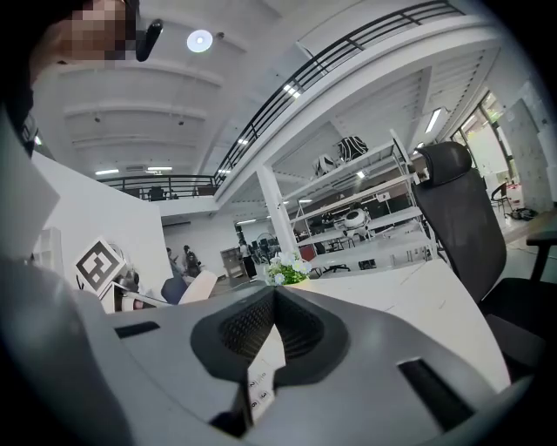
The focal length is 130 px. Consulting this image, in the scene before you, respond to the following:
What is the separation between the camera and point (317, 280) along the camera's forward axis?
55.3 centimetres

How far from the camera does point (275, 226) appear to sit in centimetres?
238.3

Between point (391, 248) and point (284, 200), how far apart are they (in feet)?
5.969

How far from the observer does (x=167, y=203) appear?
3080 millimetres

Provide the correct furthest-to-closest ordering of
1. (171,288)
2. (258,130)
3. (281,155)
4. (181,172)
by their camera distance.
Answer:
(181,172)
(258,130)
(281,155)
(171,288)

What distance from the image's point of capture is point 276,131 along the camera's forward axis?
1947mm

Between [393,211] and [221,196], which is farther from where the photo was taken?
[221,196]

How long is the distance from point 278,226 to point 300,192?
714mm

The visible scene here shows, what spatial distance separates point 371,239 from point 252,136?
4.761 metres

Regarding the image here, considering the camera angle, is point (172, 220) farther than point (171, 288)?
Yes

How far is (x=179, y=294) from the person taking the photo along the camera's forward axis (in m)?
1.522

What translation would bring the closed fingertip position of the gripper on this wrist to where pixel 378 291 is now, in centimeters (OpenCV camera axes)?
(29.9, 14.9, 19.0)

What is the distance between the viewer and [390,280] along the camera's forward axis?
311 mm

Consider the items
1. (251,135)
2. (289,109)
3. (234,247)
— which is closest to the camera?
(289,109)

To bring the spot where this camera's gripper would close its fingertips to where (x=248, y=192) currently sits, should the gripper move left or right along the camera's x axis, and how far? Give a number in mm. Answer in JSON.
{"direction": "left", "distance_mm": 927}

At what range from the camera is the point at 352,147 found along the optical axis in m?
1.406

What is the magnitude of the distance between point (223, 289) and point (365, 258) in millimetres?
3672

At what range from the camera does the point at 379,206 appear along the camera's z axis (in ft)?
6.105

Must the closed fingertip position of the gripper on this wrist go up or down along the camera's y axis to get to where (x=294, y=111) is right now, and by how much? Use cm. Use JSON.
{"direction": "up", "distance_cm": 169.0}

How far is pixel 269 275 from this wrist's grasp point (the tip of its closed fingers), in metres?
0.404

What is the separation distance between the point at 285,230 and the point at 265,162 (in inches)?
52.07

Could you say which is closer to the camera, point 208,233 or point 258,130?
point 258,130

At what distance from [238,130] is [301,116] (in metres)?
5.182

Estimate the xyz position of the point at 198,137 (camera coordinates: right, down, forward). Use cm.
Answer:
(-359.3, -386.9, 488.6)

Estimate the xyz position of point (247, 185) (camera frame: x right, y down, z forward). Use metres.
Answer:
(-0.722, -0.887, 3.097)

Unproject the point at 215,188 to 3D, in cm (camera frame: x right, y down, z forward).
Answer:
(-229.8, -122.2, 454.3)

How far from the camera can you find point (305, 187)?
1.978m
